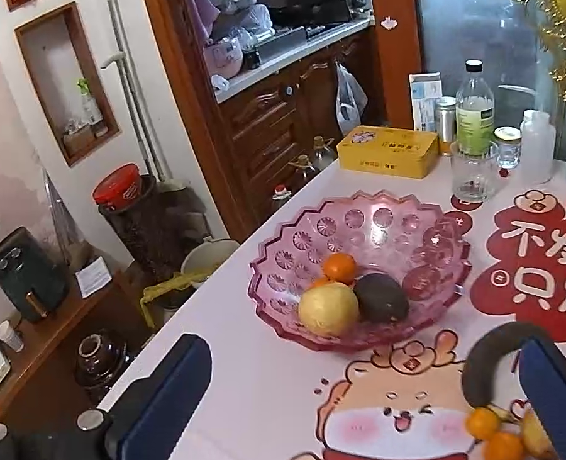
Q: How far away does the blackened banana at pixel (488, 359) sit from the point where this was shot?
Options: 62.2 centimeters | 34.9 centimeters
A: 34.9 centimeters
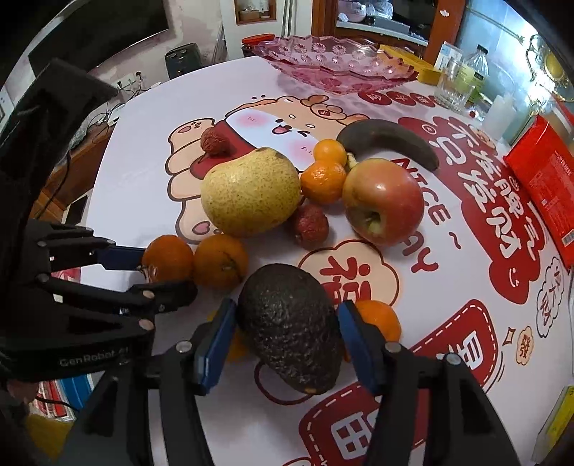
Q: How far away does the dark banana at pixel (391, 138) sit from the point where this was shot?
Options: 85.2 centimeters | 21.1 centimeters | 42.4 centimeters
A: 21.1 centimeters
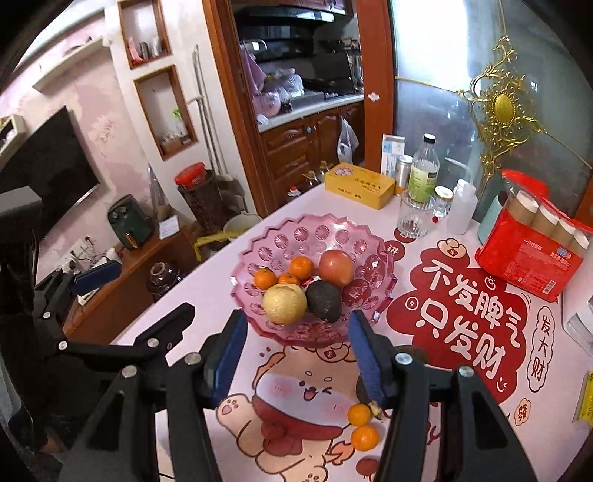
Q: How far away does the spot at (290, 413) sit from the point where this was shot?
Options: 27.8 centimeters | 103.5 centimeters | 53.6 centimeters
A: 27.8 centimeters
